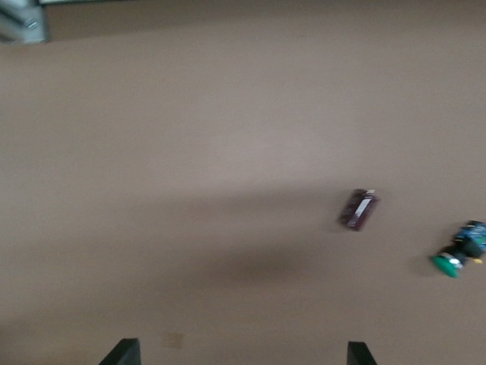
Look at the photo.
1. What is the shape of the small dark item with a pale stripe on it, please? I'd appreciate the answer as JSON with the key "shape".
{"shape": "rectangular"}
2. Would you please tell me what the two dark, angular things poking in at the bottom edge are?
gripper fingers
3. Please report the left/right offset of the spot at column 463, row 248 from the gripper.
right by 10.6 inches
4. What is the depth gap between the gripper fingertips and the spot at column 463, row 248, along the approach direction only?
11.6 inches
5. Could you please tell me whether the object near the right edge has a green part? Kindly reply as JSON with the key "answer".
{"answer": "yes"}
